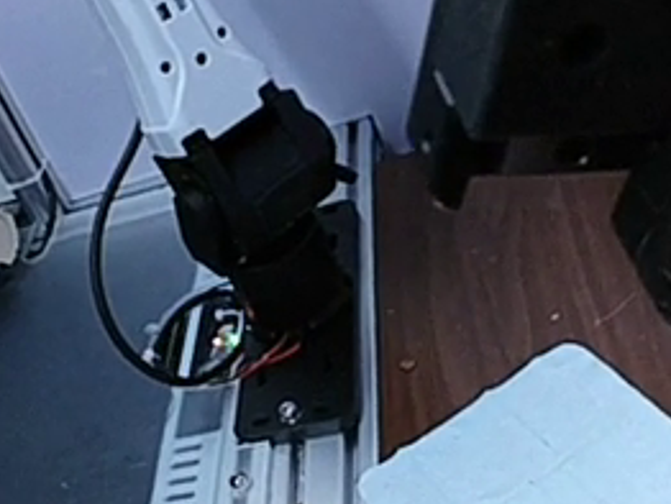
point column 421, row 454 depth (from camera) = 0.43 meters
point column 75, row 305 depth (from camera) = 0.63 meters
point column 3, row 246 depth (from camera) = 0.69 meters
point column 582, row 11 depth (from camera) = 0.09 meters
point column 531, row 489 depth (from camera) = 0.39 meters
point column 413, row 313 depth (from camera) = 0.51 meters
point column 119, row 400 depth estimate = 0.53 meters
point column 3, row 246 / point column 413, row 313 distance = 0.37 meters
